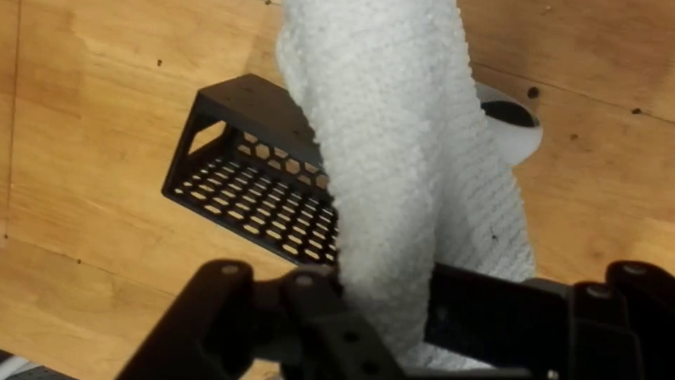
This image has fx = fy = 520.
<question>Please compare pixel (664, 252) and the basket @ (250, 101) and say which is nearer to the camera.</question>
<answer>I'd say the basket @ (250, 101).</answer>
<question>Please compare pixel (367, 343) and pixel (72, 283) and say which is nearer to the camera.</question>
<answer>I'd say pixel (367, 343).</answer>
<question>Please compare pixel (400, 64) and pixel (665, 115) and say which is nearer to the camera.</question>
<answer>I'd say pixel (400, 64).</answer>
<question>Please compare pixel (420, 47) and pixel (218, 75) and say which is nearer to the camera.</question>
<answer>I'd say pixel (420, 47).</answer>
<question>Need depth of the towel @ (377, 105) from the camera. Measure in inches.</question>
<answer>Roughly 5.3 inches from the viewpoint.</answer>
